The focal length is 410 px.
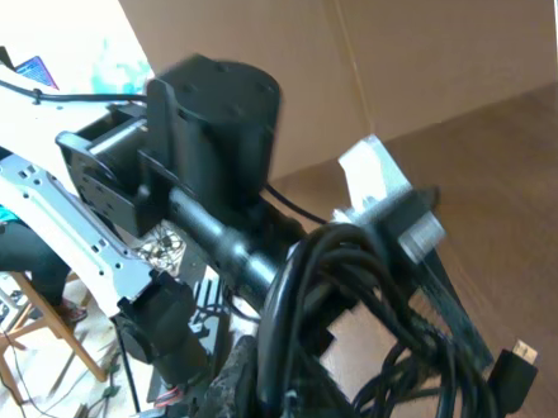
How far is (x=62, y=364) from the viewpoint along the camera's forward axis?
2.035m

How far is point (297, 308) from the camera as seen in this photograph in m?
0.083

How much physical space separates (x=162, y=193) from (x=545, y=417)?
15.01 inches

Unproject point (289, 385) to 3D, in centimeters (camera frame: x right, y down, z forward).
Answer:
(0.2, 3.0, 7.0)

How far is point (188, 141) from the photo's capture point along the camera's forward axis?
0.667 ft

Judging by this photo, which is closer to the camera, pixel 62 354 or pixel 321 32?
pixel 321 32

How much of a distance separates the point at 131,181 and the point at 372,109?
766mm

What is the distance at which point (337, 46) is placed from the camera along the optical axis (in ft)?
2.850

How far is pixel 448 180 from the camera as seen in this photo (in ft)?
2.412

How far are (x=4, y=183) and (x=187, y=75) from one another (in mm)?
294

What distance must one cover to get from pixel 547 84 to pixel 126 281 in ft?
3.156

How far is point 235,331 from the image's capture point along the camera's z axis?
60.6 cm

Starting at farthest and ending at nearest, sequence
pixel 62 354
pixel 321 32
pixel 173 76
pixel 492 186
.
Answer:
pixel 62 354, pixel 321 32, pixel 492 186, pixel 173 76

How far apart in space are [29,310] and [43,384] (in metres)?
0.360

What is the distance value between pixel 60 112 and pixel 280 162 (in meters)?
0.705

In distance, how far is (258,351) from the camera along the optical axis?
0.260ft

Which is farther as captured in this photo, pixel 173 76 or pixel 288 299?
pixel 173 76

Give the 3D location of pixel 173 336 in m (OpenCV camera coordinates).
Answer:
(-0.120, 0.144, 0.464)

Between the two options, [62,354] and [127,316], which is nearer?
[127,316]

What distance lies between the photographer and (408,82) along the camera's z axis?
2.976 ft

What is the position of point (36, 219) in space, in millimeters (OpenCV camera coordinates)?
(-250, 11, 420)

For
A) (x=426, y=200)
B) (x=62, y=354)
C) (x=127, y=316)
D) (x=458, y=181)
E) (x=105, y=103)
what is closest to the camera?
(x=426, y=200)

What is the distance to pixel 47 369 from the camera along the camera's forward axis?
6.682 ft
